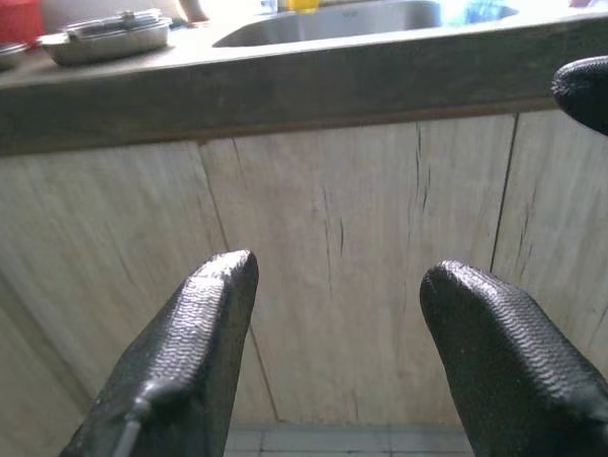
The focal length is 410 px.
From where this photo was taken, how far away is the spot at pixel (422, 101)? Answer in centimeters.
44.7
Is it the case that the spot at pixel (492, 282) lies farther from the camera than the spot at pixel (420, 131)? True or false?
False.
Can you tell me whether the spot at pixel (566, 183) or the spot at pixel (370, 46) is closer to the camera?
spot at pixel (370, 46)
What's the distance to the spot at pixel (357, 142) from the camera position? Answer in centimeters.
49.1
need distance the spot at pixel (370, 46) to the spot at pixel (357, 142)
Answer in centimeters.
11.0
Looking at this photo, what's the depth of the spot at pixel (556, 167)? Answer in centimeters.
48.1
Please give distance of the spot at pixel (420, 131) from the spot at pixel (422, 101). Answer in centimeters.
3.8
